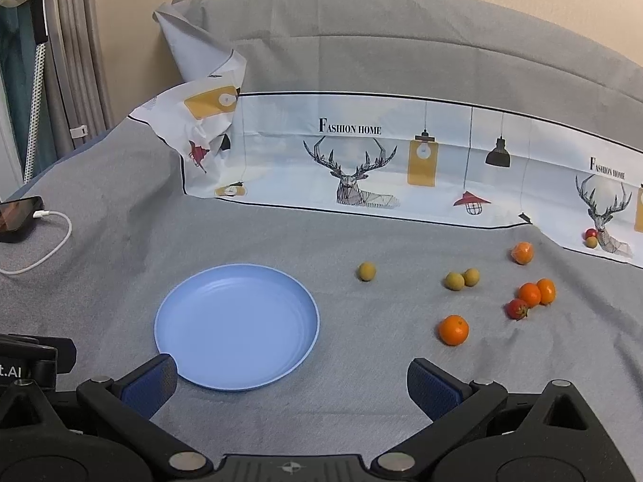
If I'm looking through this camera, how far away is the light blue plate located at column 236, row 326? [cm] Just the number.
42.7
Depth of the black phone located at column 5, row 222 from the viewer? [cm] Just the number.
31.3
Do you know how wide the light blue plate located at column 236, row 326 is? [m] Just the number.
0.195
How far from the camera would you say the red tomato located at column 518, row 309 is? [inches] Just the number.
16.6
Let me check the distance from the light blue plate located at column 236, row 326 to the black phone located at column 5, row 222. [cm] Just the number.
32.0
